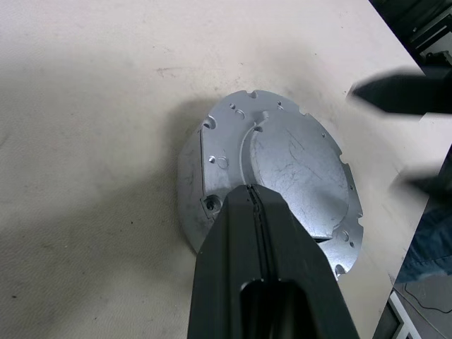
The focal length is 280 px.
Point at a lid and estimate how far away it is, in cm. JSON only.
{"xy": [294, 159], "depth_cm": 12.3}
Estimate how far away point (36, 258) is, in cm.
9.1
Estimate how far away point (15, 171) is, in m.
0.10
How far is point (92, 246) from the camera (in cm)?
10.1
